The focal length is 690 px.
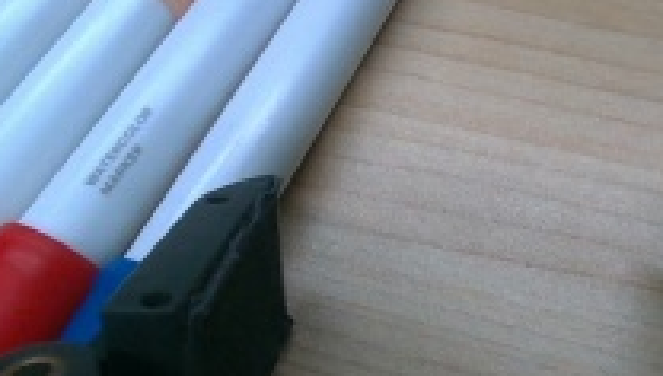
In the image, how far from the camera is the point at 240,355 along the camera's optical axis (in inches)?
2.98

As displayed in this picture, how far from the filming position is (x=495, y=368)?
3.93 inches

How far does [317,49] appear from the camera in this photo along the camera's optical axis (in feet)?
0.379

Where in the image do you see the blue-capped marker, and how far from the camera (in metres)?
[298,78], 0.113 metres

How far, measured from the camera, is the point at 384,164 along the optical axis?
119 millimetres

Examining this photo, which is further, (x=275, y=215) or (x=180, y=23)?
(x=180, y=23)

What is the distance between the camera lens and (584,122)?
118 millimetres

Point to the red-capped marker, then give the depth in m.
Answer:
(186, 90), 0.113 m

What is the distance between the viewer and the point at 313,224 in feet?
0.379

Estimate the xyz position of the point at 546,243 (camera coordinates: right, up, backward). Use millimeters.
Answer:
(35, -9, -108)

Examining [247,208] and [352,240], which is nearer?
[247,208]

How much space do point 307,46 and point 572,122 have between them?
0.048 meters

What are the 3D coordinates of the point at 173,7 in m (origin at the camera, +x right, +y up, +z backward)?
(-0.027, 0.032, -0.126)

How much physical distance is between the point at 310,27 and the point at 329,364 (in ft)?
0.180

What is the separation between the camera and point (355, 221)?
0.115 m

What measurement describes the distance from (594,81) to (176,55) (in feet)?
0.240

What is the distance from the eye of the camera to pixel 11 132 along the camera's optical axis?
0.111 metres

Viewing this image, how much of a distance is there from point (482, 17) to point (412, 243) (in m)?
0.050

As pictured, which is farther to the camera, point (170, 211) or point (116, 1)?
point (116, 1)
